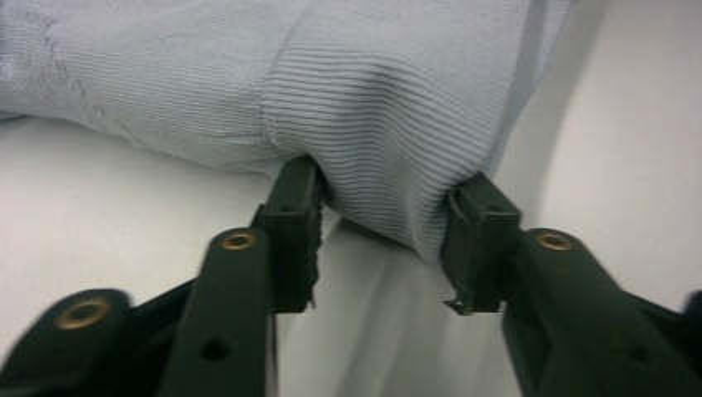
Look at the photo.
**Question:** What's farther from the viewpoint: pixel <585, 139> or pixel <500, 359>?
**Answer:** pixel <585, 139>

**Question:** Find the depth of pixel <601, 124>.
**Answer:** 4.9 in

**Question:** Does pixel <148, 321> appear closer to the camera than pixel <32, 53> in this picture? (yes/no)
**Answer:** yes

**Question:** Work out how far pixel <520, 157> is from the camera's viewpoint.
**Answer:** 4.8 in

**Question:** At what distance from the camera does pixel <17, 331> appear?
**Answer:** 4.4 in

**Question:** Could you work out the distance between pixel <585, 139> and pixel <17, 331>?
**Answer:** 7.6 in

